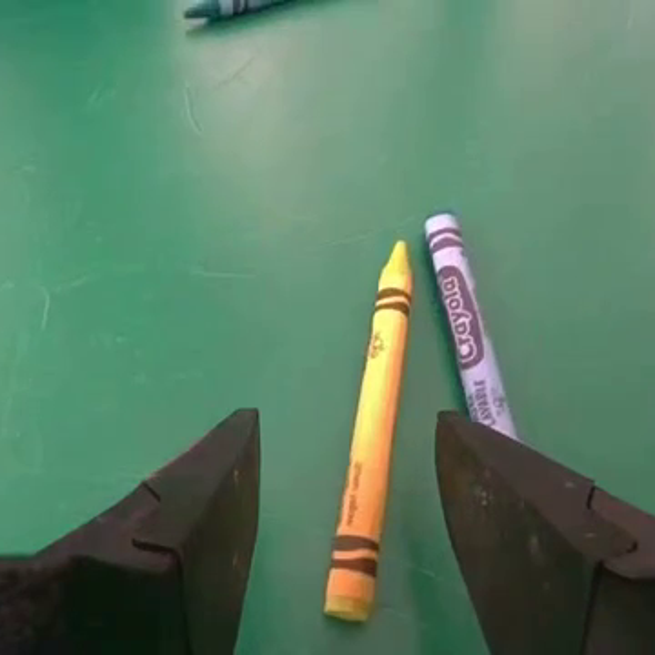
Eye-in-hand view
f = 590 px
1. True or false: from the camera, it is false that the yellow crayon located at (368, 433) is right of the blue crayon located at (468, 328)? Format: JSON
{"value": "true"}
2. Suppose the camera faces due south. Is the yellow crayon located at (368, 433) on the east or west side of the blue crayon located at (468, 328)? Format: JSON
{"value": "east"}
